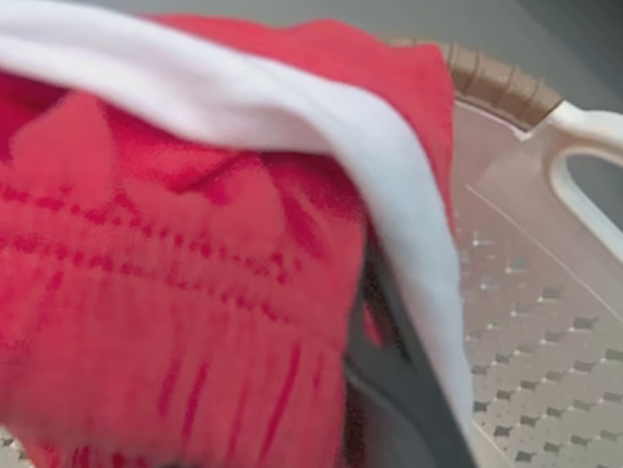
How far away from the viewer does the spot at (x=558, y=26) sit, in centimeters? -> 40.0 centimeters
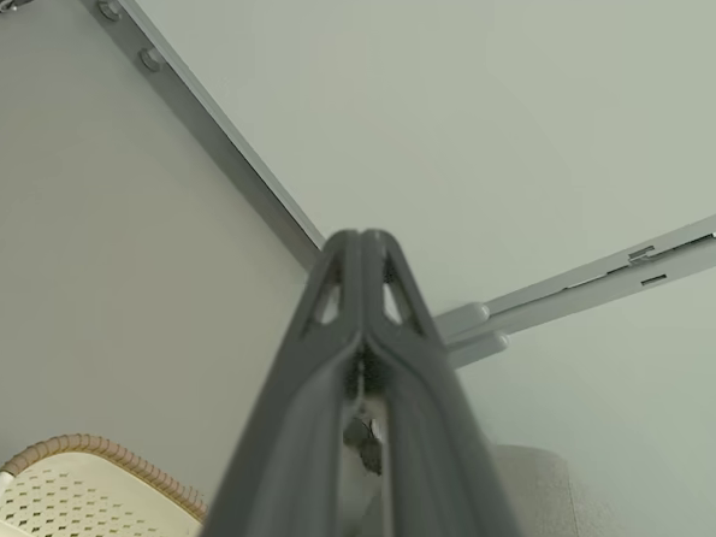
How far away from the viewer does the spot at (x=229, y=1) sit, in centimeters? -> 71.1 centimeters
